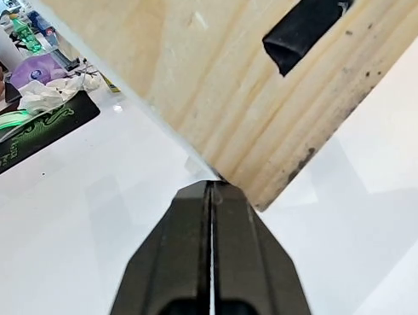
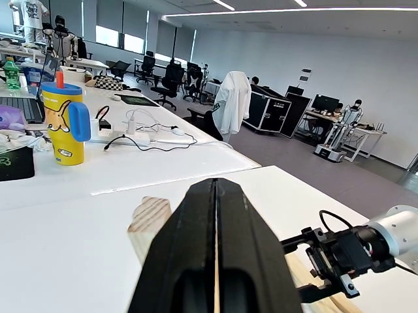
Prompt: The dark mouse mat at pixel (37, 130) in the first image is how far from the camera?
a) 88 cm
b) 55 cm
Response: b

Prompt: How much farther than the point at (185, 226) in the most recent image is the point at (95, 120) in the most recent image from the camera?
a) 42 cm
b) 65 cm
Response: b

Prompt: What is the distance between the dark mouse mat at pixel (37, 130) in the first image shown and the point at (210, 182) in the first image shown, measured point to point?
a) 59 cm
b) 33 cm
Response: a

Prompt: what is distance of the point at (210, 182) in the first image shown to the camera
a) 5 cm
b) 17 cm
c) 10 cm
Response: c

